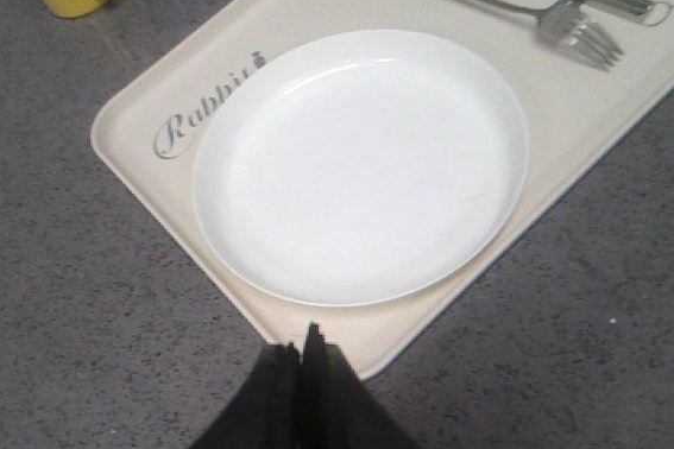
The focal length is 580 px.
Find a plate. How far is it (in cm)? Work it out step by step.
Pixel: (363, 166)
Endpoints: (195, 209), (527, 126)
Size in the image = sqrt((527 - 195)**2 + (209 - 126)**2) = 342 px
Actual size ~ 18.3 cm
Depth = focal length * actual size / size in the image = 580 * 18.3 / 342 = 31.0 cm
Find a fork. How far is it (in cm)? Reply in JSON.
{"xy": [571, 30], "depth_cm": 34.1}
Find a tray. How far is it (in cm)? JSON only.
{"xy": [581, 107], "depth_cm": 31.9}
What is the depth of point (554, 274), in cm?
27.9
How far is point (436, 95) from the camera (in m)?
0.343
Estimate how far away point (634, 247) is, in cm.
27.6
